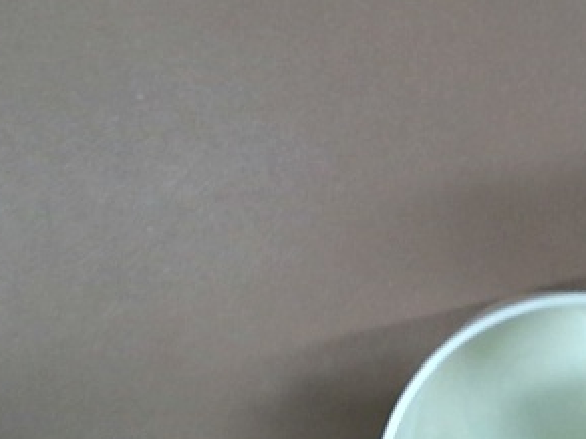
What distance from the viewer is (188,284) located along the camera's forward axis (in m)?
0.23

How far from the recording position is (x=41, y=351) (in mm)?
242

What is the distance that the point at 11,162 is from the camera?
24.3 centimetres

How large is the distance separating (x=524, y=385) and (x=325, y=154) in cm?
8.6

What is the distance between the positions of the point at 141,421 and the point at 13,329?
46 mm

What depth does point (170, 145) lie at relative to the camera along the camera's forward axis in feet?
0.77

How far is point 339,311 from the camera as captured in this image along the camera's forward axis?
226mm

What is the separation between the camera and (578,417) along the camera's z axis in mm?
207

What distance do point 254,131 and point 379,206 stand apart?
42 mm

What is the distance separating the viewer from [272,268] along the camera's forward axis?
0.753 ft

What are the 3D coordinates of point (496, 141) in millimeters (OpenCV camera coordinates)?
(58, -22, 217)

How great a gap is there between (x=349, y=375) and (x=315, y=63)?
0.09 meters

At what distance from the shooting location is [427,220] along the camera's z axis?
221 mm

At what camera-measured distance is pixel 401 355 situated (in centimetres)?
22.3

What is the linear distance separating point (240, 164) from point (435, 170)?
56 millimetres

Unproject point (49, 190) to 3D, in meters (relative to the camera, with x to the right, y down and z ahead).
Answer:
(-0.069, -0.009, 0.241)

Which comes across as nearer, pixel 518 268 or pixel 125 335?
pixel 518 268

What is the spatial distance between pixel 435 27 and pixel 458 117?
27mm

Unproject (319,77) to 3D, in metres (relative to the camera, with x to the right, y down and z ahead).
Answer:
(0.008, -0.041, 0.226)
